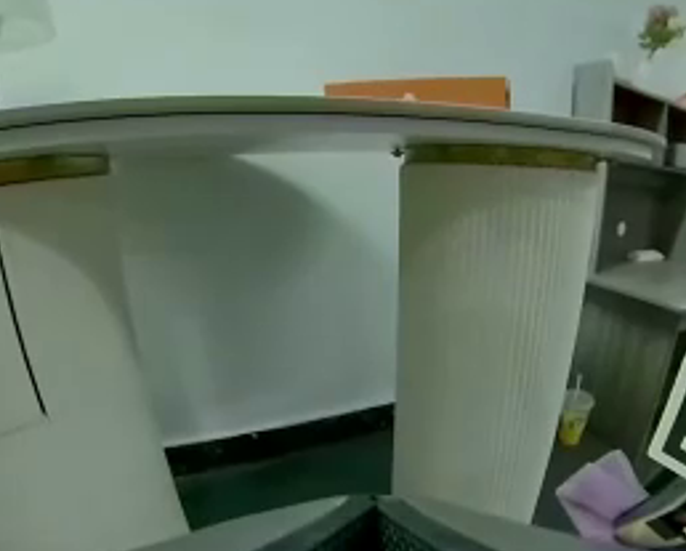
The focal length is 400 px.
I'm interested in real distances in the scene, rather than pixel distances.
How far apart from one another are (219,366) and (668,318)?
1077 millimetres

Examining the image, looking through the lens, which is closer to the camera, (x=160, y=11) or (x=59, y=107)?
(x=59, y=107)

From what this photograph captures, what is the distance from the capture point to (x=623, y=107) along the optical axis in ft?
3.464

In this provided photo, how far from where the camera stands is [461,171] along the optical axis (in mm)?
447

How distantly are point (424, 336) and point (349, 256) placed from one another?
41.2 centimetres

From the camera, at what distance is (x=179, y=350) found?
2.777ft

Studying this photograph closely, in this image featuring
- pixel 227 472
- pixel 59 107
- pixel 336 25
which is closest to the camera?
pixel 59 107

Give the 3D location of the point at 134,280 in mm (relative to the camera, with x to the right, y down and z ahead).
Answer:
(-429, 7, 784)

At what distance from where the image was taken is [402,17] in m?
0.837

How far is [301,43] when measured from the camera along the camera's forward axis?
79.1cm

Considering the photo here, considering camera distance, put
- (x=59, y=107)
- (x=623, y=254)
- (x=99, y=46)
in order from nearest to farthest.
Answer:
(x=59, y=107) < (x=99, y=46) < (x=623, y=254)

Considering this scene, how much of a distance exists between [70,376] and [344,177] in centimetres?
65.8

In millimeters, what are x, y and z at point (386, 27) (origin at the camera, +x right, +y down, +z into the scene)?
(92, -559, 833)

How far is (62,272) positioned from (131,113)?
0.655 feet

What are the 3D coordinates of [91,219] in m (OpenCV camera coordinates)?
(-0.278, -0.065, 0.411)

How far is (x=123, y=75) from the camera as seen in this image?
0.700 meters

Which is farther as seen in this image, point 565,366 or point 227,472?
point 227,472

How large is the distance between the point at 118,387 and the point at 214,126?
34.2 cm

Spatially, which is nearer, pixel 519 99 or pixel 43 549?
pixel 43 549

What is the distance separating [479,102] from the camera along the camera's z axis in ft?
1.525

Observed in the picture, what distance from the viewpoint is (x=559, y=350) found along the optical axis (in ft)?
1.660

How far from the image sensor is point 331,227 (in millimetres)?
891

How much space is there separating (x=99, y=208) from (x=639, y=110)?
145.3cm
